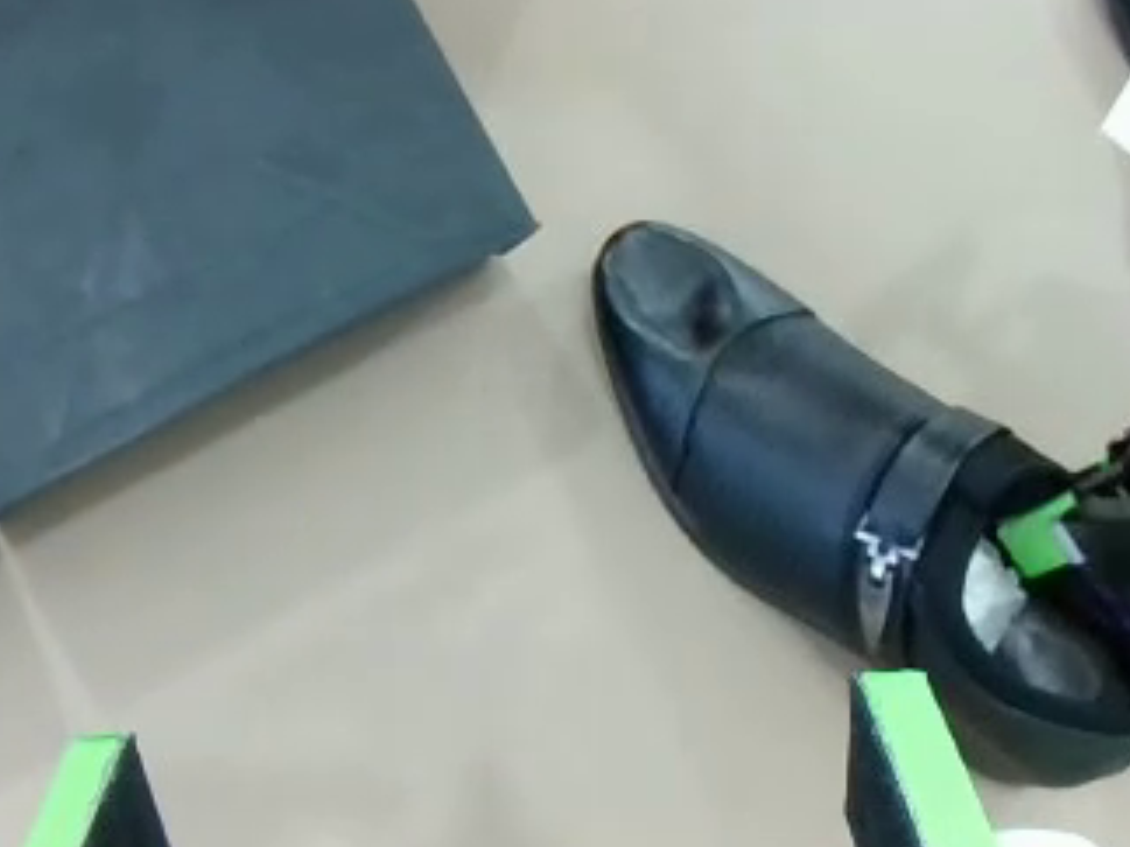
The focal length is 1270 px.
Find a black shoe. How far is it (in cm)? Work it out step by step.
Pixel: (834, 484)
Edges: (788, 612), (945, 406)
Size in the image = √((945 − 788)² + (612 − 406)²) = 259 px
Actual size ≈ 9.3 cm
Depth = focal length × actual size / size in the image = 1270 × 9.3 / 259 = 45.6 cm
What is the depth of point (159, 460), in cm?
46.2
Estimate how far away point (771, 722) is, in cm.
45.5
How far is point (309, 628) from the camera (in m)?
0.448
